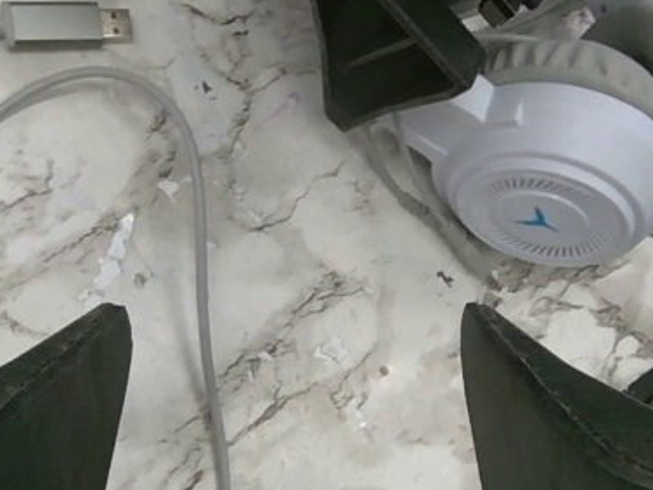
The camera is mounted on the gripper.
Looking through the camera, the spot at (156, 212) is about 29.5 cm away.
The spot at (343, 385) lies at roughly 31.7 cm from the camera.
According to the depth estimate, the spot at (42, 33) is 27.8 cm from the camera.
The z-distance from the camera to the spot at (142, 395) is 28.1 cm.
